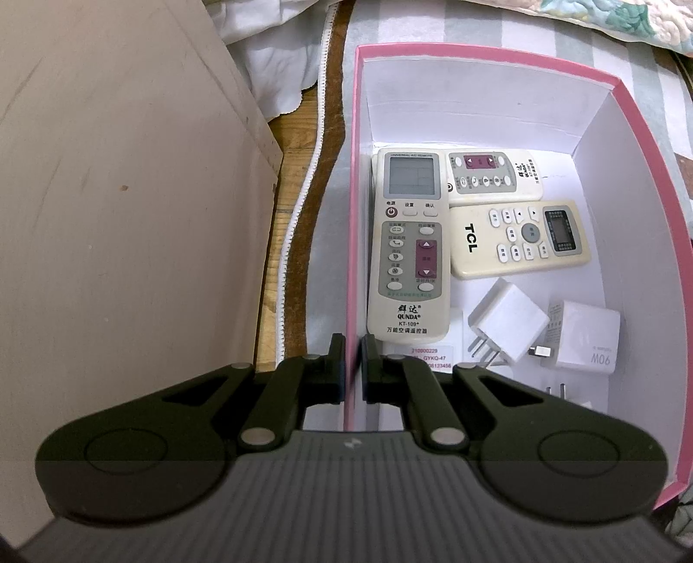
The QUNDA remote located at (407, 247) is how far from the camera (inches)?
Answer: Roughly 8.2 inches.
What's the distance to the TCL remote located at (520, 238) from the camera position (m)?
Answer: Around 0.217 metres.
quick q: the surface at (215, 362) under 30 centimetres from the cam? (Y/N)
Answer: Y
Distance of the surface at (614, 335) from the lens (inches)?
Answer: It's 6.9 inches away.
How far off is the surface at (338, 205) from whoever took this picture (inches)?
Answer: Looks like 10.3 inches.
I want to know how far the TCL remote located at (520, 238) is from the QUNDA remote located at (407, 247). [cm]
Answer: Best guess: 9.0 centimetres.
